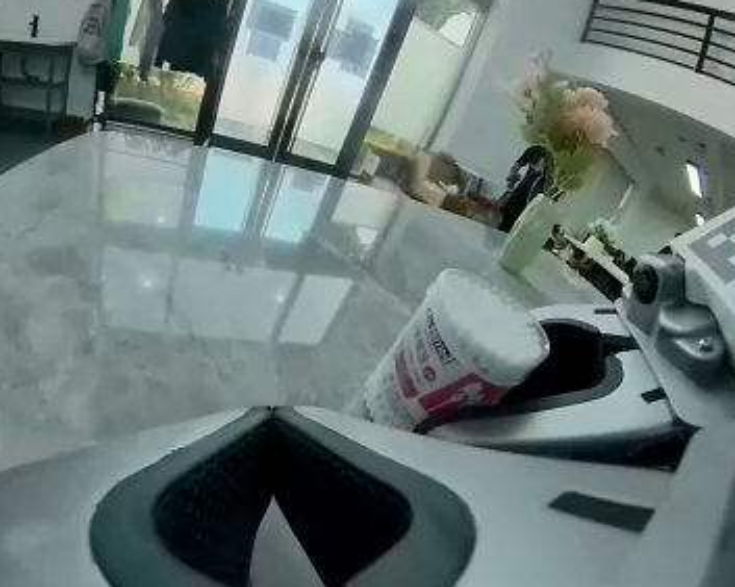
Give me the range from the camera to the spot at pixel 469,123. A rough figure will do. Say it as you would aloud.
three hundred twenty-nine centimetres
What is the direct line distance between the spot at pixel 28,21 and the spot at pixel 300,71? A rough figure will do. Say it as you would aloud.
two hundred forty centimetres
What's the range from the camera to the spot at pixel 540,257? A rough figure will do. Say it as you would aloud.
seventy-seven centimetres
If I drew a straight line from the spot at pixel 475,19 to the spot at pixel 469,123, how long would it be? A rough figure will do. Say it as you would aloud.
one hundred eighteen centimetres
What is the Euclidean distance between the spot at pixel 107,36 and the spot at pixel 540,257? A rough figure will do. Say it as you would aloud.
two hundred seventy-four centimetres
